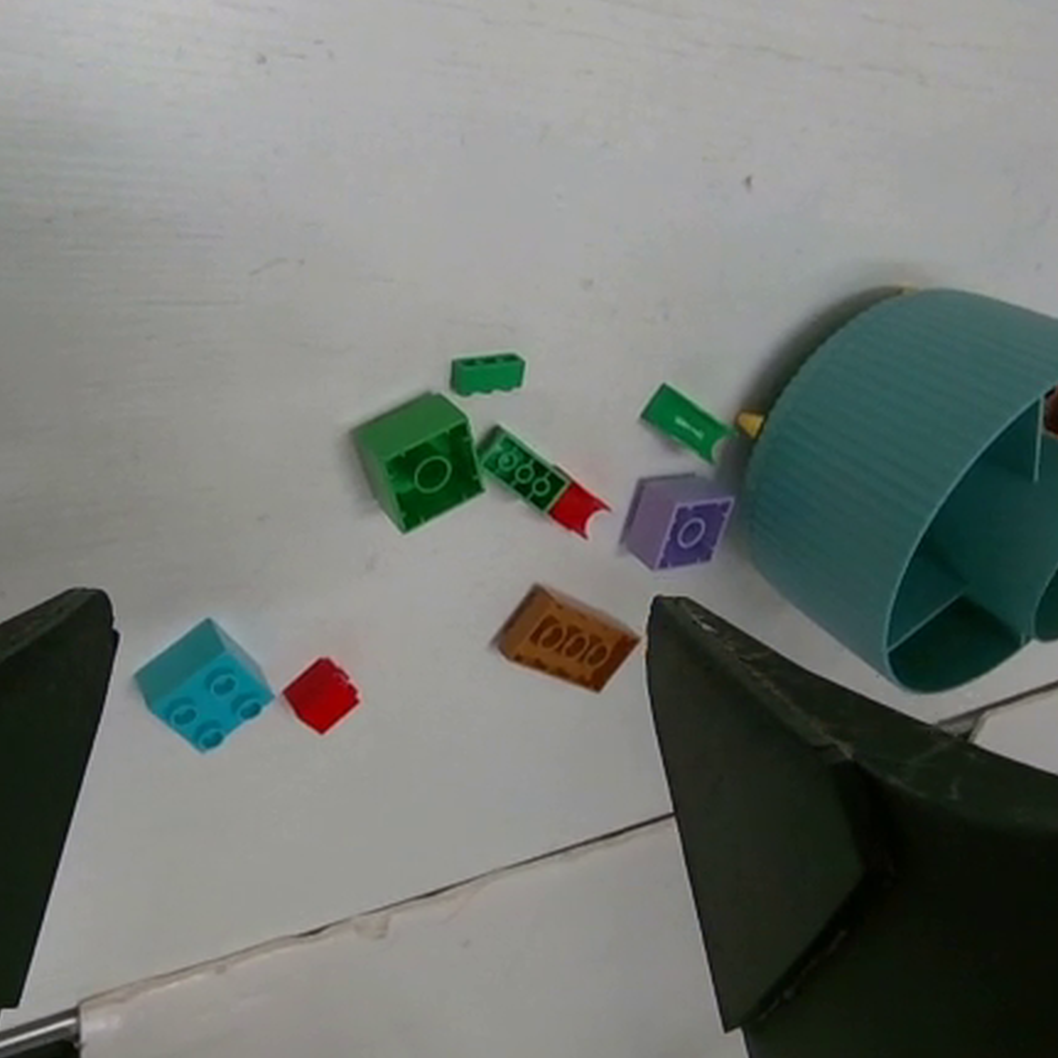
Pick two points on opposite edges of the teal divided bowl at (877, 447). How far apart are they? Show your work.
Physical size: about 14.9 cm
Edges: (891, 675), (1014, 307)
Size in pixels = sqrt((1014 - 891)^2 + (675 - 307)^2) = 388 px
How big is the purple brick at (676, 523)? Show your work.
Physical size: about 3.9 cm
Edges: (662, 569), (691, 475)
Size in pixels = sqrt((691 - 662)^2 + (569 - 475)^2) = 98 px
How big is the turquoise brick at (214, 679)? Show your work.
Physical size: about 3.4 cm
Edges: (162, 721), (247, 653)
Size in pixels = sqrt((247 - 162)^2 + (721 - 653)^2) = 109 px
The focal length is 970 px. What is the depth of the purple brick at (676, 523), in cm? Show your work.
Distance from the camera = focal length * physical size / size in pixels = 970 * 3.9 / 98 = 38.6 cm
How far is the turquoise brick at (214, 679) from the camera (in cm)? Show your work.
Distance from the camera = focal length * physical size / size in pixels = 970 * 3.4 / 109 = 30.3 cm
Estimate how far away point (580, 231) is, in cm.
31.4
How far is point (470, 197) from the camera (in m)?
0.290
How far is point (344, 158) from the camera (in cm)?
26.6
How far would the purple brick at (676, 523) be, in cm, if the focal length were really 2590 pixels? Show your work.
Distance from the camera = focal length * physical size / size in pixels = 2590 * 3.9 / 98 = 103.1 cm
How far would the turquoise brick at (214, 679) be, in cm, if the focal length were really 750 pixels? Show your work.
Distance from the camera = focal length * physical size / size in pixels = 750 * 3.4 / 109 = 23.4 cm
